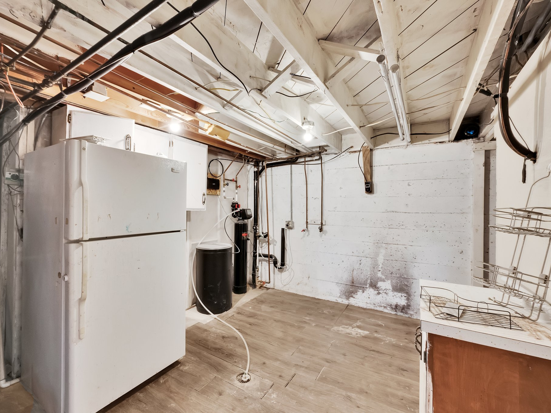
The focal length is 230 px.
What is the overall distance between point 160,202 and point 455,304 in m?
1.94

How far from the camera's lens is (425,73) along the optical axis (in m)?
1.76

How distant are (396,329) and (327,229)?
58.6 inches

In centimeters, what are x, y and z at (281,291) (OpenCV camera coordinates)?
(8, 145, 387)

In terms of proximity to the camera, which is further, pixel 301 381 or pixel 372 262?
pixel 372 262

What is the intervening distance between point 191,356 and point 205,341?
0.84ft

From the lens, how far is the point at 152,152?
7.56ft

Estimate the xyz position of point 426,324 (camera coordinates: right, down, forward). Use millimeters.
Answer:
(559, 441, 883)

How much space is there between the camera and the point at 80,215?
1.30m

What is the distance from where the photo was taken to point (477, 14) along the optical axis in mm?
1211

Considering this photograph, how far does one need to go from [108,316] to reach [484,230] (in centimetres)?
366

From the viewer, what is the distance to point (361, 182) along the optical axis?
131 inches

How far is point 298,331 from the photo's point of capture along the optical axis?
2586 millimetres

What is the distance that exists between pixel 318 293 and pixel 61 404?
3.03m

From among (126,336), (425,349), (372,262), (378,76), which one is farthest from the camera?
(372,262)

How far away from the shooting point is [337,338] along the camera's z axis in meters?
2.47

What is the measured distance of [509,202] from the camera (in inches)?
55.4

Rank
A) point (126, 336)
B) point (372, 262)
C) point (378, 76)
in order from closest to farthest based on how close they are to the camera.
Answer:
point (126, 336) < point (378, 76) < point (372, 262)

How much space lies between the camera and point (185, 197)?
1.99 metres

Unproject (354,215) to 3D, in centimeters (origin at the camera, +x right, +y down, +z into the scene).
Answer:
(113, 13, 336)

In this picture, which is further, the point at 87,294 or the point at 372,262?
the point at 372,262

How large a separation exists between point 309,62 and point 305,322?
106 inches

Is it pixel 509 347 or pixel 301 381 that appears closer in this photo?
pixel 509 347
